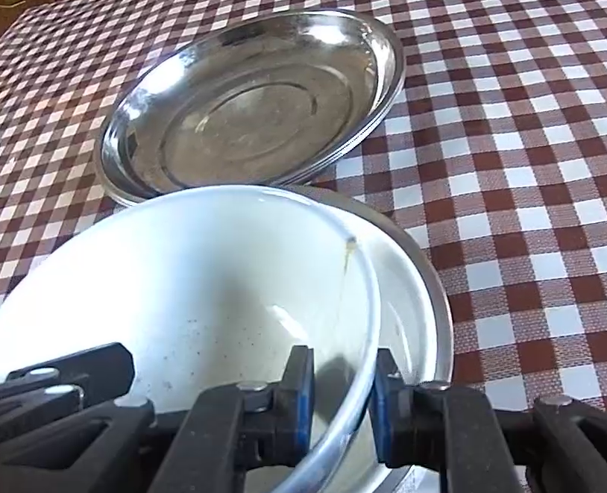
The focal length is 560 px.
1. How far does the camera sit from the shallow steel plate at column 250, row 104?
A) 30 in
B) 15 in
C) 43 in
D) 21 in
B) 15 in
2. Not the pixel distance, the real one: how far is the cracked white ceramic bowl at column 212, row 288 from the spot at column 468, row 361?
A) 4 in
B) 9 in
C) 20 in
A) 4 in
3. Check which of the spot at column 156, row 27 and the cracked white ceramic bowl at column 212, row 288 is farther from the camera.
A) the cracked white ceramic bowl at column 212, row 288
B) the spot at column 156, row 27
B) the spot at column 156, row 27
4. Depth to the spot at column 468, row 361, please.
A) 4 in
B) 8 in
B) 8 in
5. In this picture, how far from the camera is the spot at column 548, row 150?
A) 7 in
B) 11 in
B) 11 in
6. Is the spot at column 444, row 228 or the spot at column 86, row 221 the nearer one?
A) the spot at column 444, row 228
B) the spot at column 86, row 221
A) the spot at column 444, row 228
